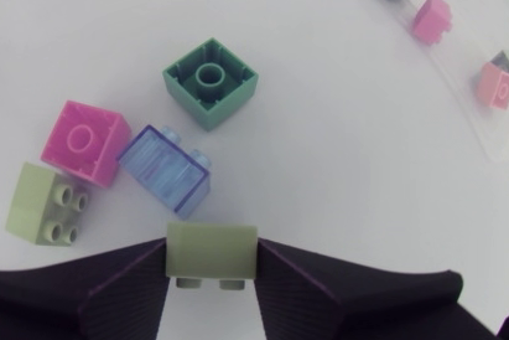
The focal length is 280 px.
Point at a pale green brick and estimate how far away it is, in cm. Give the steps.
Location: (212, 255)
Edge pixels: (211, 278), (212, 223)
Size in pixels = √((212 - 211)² + (278 - 223)²) = 55 px
Physical size ≈ 1.8 cm
Depth = focal length · physical size / size in pixels = 280 · 1.8 / 55 = 9.2 cm
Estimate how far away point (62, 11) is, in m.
0.165
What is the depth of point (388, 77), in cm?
14.9
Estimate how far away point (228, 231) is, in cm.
8.9
